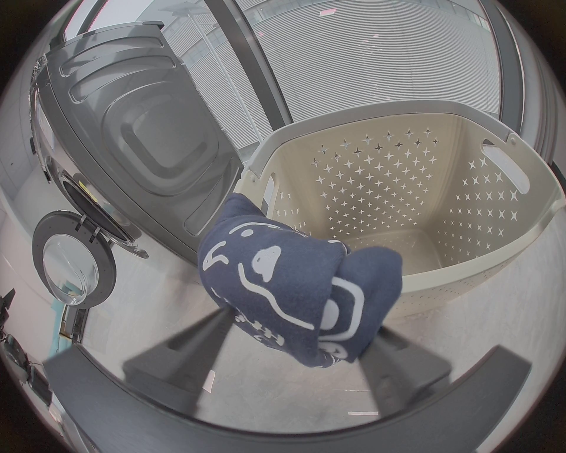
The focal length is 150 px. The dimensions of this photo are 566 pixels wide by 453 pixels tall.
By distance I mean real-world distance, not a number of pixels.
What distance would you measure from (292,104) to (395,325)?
0.97 metres

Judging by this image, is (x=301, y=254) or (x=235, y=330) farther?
(x=235, y=330)

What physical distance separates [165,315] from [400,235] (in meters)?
0.97

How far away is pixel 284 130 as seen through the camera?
229mm

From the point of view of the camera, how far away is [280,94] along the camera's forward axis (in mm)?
615

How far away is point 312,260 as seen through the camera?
0.06m

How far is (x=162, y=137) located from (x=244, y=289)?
1.230 ft

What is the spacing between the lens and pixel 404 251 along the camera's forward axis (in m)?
0.35

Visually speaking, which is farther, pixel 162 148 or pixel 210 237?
pixel 162 148

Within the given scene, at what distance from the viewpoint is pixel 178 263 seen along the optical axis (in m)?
0.33

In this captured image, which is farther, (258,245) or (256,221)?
(256,221)

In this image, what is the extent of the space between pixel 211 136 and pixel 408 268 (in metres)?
0.66

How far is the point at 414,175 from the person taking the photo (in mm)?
249

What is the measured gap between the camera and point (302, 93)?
0.61 m

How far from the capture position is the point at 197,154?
33.9cm

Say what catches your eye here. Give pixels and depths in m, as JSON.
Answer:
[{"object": "garment", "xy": [283, 283], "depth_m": 0.055}]

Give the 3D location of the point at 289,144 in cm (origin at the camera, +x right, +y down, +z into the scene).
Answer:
(0.9, -13.8, 24.1)

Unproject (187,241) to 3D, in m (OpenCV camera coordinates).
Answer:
(-0.211, 0.035, 0.302)
